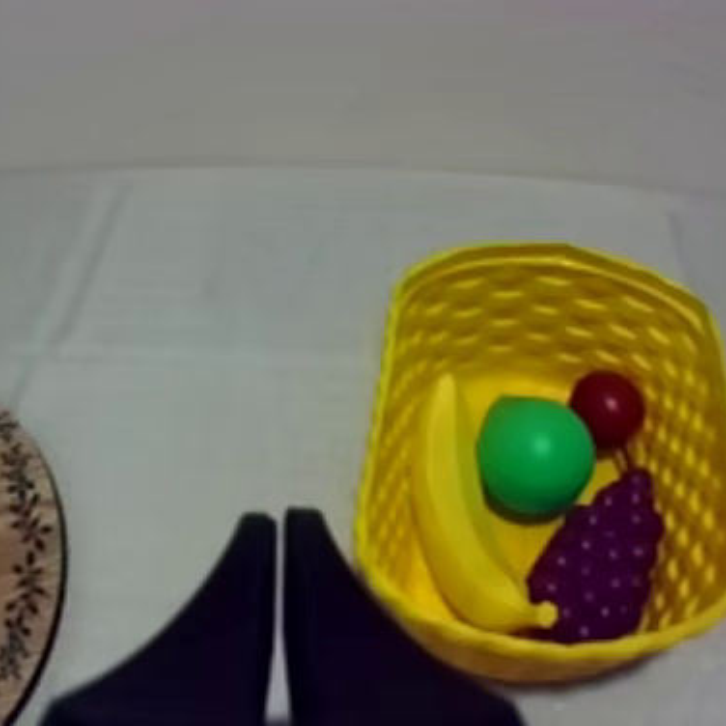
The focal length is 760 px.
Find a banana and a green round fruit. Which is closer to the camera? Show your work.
Banana: pixel (483, 591), depth: about 33.6 cm
Green round fruit: pixel (533, 439), depth: about 37.4 cm
Comparison: 33.6 < 37.4
Closer: banana
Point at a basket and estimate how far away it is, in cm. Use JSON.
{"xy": [520, 315], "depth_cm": 42.3}
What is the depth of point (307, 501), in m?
0.417
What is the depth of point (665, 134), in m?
0.538
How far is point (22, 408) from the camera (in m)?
0.463
